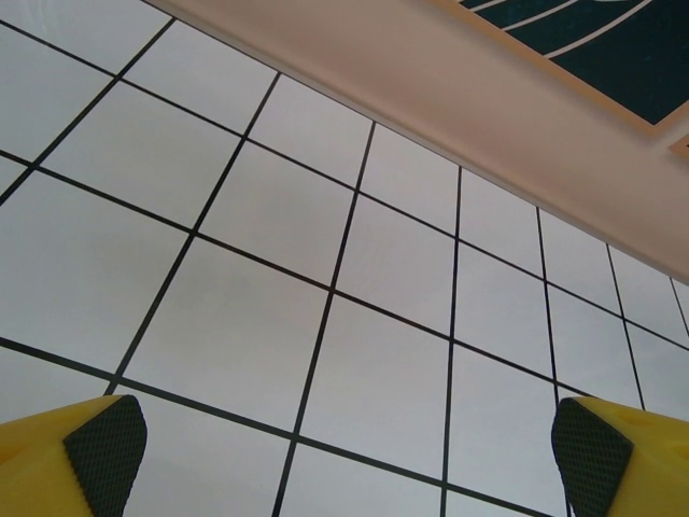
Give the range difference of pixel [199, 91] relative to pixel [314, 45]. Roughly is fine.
-6 centimetres
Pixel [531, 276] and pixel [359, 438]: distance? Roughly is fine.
24 centimetres
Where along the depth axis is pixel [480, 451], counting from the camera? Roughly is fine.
28 centimetres
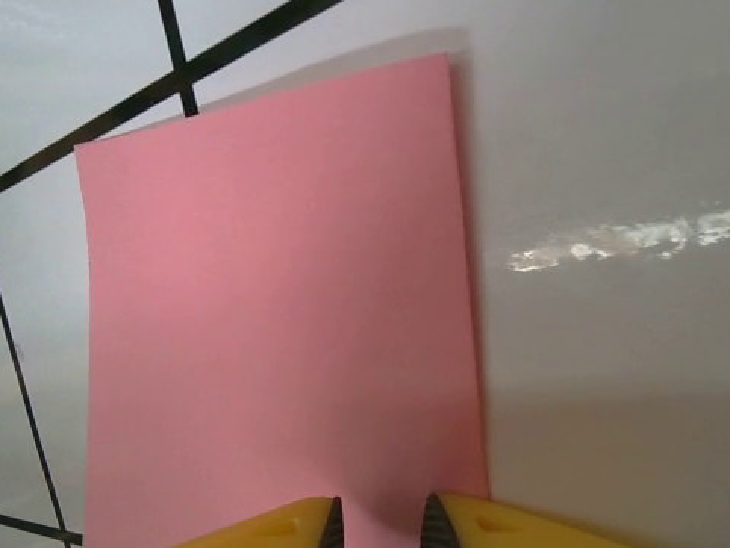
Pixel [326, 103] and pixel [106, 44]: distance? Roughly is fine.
6 centimetres
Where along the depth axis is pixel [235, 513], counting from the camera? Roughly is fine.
12 centimetres
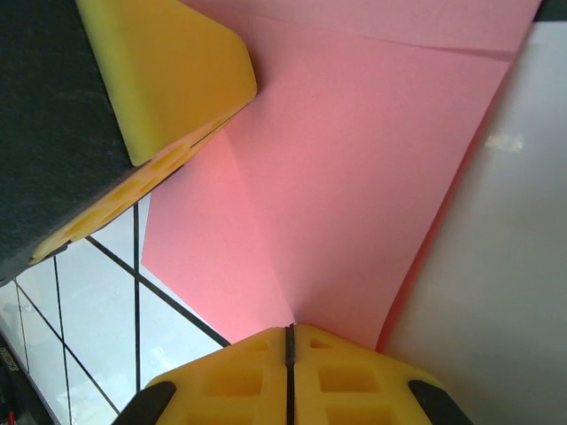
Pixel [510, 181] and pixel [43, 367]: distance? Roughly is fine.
36 centimetres
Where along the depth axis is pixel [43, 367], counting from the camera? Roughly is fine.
29 centimetres
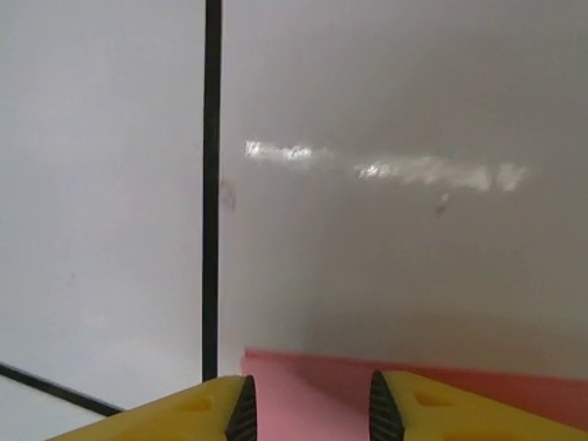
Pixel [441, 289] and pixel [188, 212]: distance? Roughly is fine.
5 centimetres
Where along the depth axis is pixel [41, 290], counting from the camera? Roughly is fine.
14 centimetres
